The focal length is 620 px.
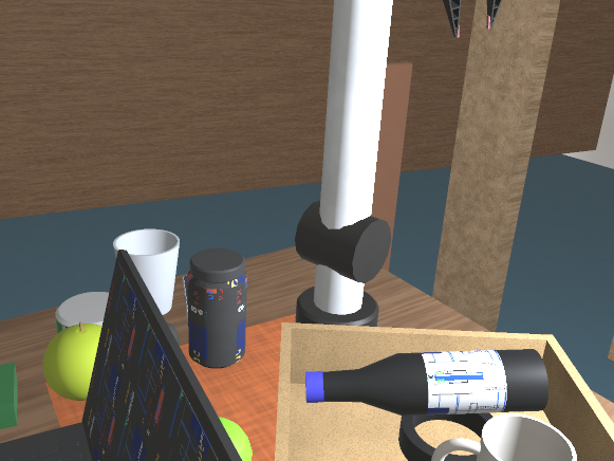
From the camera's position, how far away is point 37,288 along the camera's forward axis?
2685 mm

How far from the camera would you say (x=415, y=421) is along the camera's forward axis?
64.2cm

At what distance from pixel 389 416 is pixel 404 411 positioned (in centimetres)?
6.1

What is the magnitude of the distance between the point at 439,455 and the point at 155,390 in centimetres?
25.0

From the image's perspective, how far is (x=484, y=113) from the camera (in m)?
2.163

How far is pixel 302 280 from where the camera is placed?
3.060 ft

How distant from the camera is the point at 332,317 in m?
0.773

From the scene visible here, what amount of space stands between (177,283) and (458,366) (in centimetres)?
45.2

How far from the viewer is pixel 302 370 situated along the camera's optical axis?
694mm

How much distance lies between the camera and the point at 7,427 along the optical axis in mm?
614

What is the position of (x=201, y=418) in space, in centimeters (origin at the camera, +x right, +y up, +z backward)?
(-6.3, -11.2, -37.1)

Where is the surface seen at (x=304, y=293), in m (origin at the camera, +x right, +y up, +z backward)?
(-0.003, -0.084, -0.825)

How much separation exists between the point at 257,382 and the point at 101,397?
195 millimetres

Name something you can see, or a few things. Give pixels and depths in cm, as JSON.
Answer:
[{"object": "bottle", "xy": [440, 383], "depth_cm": 59.6}, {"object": "cup", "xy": [155, 264], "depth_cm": 77.4}, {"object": "jar", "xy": [217, 308], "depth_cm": 68.3}]

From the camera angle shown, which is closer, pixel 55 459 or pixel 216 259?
pixel 55 459

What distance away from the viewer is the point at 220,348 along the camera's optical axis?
705 millimetres
